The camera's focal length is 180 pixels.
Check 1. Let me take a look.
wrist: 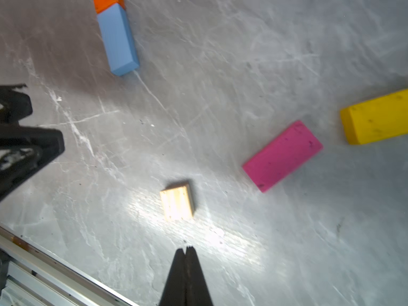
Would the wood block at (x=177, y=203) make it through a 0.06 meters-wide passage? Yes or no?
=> yes
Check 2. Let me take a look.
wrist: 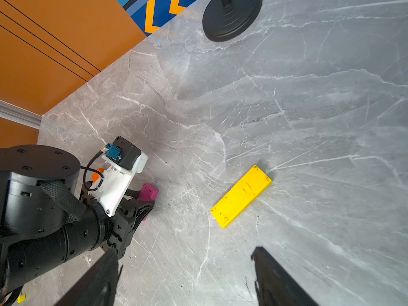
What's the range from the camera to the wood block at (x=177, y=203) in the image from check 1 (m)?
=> roughly 0.183 meters
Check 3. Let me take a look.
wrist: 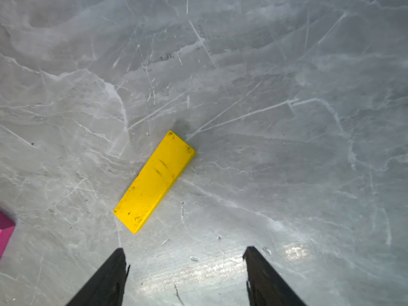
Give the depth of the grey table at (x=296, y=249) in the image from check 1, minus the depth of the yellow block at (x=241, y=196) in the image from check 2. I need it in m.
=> -0.077 meters
